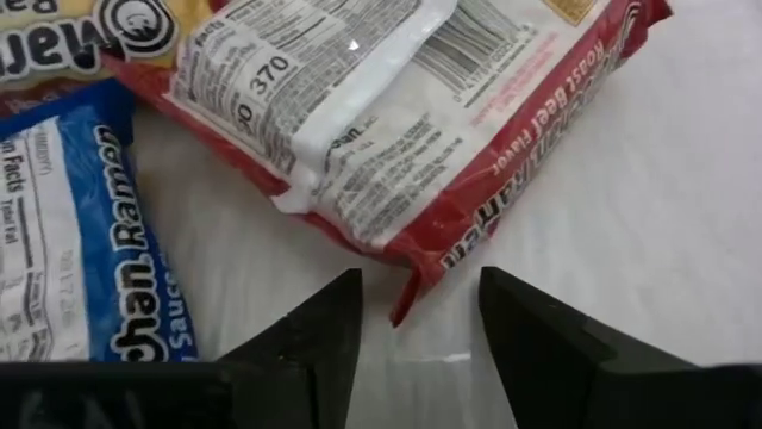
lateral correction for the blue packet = left
